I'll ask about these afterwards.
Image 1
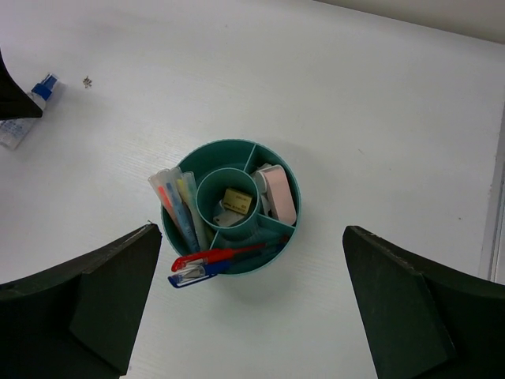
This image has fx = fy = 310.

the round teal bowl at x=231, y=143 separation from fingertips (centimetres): 21.5
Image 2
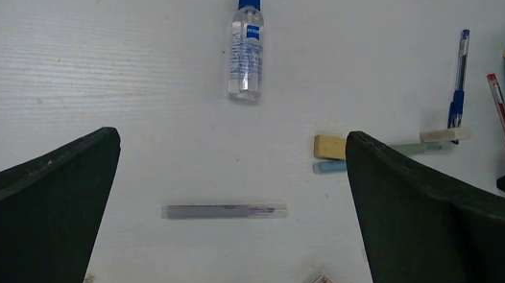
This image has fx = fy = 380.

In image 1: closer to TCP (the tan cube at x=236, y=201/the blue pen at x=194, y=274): blue pen
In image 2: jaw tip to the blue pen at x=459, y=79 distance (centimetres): 40.8
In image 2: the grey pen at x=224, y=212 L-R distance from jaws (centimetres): left by 1.3
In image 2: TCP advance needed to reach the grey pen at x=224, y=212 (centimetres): 5.6
